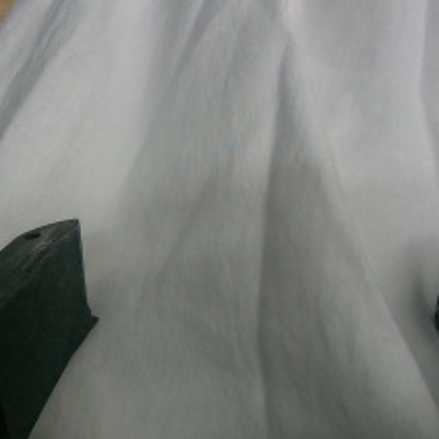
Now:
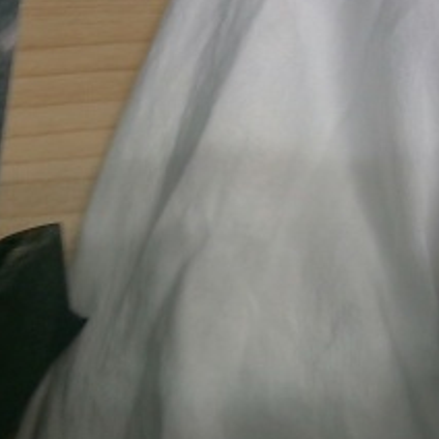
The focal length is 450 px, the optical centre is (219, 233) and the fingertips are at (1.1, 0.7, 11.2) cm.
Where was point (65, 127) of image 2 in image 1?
out of view
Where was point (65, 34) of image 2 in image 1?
out of view
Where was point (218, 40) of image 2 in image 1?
[29, 65]
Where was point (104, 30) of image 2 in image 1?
out of view
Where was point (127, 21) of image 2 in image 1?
out of view
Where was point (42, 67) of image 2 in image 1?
out of view
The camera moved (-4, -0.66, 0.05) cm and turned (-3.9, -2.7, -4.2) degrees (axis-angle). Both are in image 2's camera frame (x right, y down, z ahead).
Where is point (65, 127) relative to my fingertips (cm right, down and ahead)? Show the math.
In image 1: out of view, so can't triangulate
Estimated depth: about 12.3 cm
Right of the camera = (x - centre x) * depth / focal length = (65 - 219) * 12.3 / 450 = -4.2 cm
Down from the camera = (y - centre y) * depth / focal length = (127 - 233) * 12.3 / 450 = -2.9 cm
From the fingertips = (right, down, depth) - fingertips = (-4.2, -2.9, 12.3) - (1.1, 0.7, 11.2) = (-5.3, -3.6, 1.1) cm
Is that point where the fingertips would close? no
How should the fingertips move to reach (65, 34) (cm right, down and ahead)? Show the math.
In image 1: out of view, so can't triangulate
Estimated depth: about 13.7 cm
Right of the camera = (x - centre x) * depth / focal length = (65 - 219) * 13.7 / 450 = -4.7 cm
Down from the camera = (y - centre y) * depth / focal length = (34 - 233) * 13.7 / 450 = -6.1 cm
From the fingertips = (right, down, depth) - fingertips = (-4.7, -6.1, 13.7) - (1.1, 0.7, 11.2) = (-5.8, -6.8, 2.5) cm
Is that point where the fingertips would close? no
